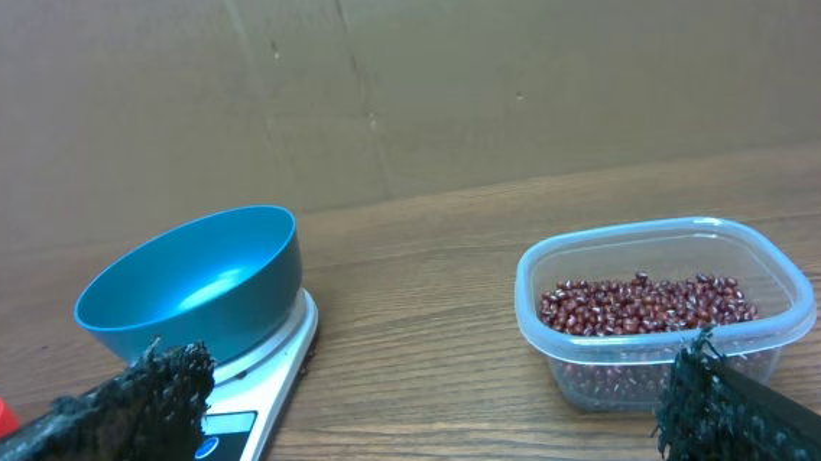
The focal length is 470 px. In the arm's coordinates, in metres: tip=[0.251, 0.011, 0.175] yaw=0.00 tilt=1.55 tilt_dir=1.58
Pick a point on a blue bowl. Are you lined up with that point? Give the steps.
Blue bowl: at (204, 285)
Where the gripper would land, going straight down: below the image
Gap right in the image ~ -0.260 m
Gap up in the image ~ 0.291 m
Image right, in the arm's axes = (cos(yaw), sin(yaw)) = (cos(0.00), sin(0.00)) = (1.000, 0.000)
Image up, in the arm's axes = (-sin(yaw), cos(yaw)) = (0.000, 1.000)
Move = gap right * image right + gap up * image up = -0.260 * (1.000, 0.000) + 0.291 * (0.000, 1.000) = (-0.260, 0.291) m
Goal = tip + move = (0.251, 0.011) + (-0.260, 0.291) = (-0.009, 0.302) m
Length of the move = sqrt((-0.260)**2 + 0.291**2) = 0.390 m
Lined up (within 0.02 m)? 0.390 >= 0.02, so no
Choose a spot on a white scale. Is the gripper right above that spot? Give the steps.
White scale: at (255, 380)
Where the gripper would land, going straight down: below the image
Gap right in the image ~ -0.177 m
Gap up in the image ~ 0.184 m
Image right, in the arm's axes = (cos(yaw), sin(yaw)) = (cos(0.00), sin(0.00)) = (1.000, 0.000)
Image up, in the arm's axes = (-sin(yaw), cos(yaw)) = (0.000, 1.000)
Move = gap right * image right + gap up * image up = -0.177 * (1.000, 0.000) + 0.184 * (0.000, 1.000) = (-0.177, 0.184) m
Goal = tip + move = (0.251, 0.011) + (-0.177, 0.184) = (0.074, 0.195) m
Length of the move = sqrt((-0.177)**2 + 0.184**2) = 0.255 m
Lined up (within 0.02 m)? 0.255 >= 0.02, so no
